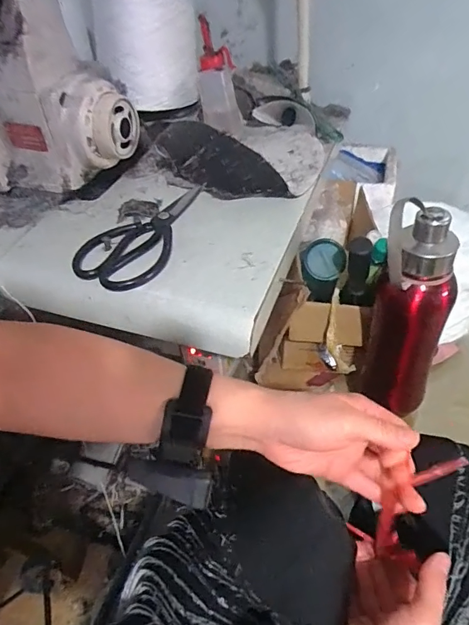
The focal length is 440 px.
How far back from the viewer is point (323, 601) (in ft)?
1.127

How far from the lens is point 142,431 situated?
33.5 cm

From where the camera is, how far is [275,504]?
384 mm

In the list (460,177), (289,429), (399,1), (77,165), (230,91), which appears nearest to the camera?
(289,429)

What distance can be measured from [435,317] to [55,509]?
88.6 cm

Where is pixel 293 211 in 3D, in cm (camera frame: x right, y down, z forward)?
(6.8, -11.5, 49.9)

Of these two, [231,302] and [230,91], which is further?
[230,91]

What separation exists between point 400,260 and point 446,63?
2.013ft

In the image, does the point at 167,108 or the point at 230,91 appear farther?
the point at 167,108

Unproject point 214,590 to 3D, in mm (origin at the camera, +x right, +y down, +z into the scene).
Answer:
(-16, 218, 344)

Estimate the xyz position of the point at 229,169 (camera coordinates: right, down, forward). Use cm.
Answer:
(-0.6, -17.3, 52.9)

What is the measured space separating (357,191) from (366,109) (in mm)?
300

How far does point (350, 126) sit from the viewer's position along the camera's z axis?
0.888m

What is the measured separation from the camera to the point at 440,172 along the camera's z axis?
0.918 meters

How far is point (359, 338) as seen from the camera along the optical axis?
55.8 cm

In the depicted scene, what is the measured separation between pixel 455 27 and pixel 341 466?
0.824m

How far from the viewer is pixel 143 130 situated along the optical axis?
0.634 metres

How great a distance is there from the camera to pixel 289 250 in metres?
0.463

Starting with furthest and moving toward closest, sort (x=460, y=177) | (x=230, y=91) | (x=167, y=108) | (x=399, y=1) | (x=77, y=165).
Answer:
(x=460, y=177)
(x=399, y=1)
(x=167, y=108)
(x=230, y=91)
(x=77, y=165)

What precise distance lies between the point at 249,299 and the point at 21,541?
833 millimetres

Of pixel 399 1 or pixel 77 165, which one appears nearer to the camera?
pixel 77 165

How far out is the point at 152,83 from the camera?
63.2 cm

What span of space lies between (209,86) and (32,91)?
22.0 centimetres
